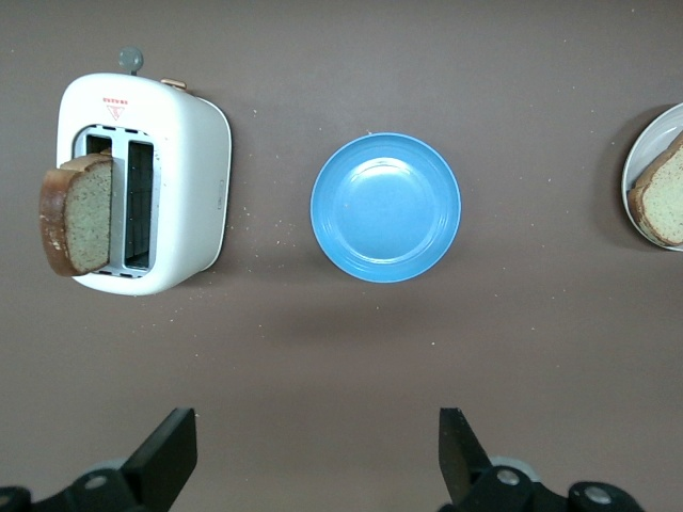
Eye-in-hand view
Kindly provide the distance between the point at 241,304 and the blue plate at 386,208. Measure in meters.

~0.251 m

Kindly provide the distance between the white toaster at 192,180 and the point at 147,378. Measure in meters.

~0.362 m

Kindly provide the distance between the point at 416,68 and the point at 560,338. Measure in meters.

~0.435 m

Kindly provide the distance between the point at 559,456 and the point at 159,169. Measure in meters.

~0.700 m

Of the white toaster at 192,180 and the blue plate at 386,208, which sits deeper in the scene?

the blue plate

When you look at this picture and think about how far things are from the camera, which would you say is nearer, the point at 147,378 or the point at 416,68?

the point at 416,68

